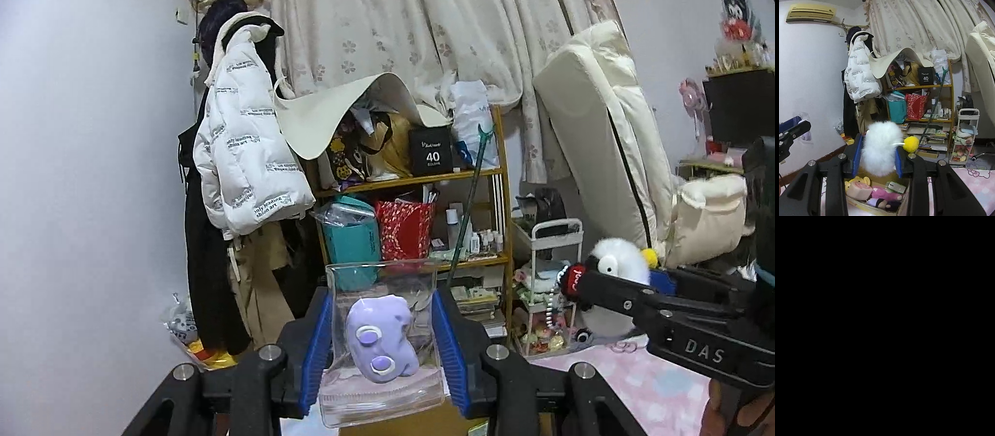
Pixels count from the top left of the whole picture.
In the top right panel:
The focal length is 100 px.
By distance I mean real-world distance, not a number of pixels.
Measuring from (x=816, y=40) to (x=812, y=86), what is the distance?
2.152 feet

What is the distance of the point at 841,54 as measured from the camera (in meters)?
1.24

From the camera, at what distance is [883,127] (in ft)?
0.34

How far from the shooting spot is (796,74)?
2.478ft

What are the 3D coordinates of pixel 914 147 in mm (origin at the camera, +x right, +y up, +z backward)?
(27, -37, -90)

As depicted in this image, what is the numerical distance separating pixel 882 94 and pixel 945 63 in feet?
2.31

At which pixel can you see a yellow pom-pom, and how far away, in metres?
(911, 143), 0.091 metres

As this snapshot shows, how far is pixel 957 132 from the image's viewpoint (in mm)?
676

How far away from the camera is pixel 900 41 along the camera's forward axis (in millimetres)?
1095

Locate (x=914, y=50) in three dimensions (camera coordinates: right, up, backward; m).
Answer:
(0.363, 0.704, -1.097)

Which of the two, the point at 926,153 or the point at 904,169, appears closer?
the point at 904,169

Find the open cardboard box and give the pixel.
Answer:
(904, 206)

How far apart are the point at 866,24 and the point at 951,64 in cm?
140.9

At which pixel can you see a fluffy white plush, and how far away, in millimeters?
(881,148), 93 millimeters

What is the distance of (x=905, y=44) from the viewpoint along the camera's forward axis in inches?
43.23

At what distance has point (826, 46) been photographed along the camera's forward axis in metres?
1.02

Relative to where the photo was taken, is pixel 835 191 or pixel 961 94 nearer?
pixel 835 191

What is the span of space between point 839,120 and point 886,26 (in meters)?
1.42

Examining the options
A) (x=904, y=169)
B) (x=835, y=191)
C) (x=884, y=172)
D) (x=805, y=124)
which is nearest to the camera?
(x=835, y=191)

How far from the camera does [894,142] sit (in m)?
0.10
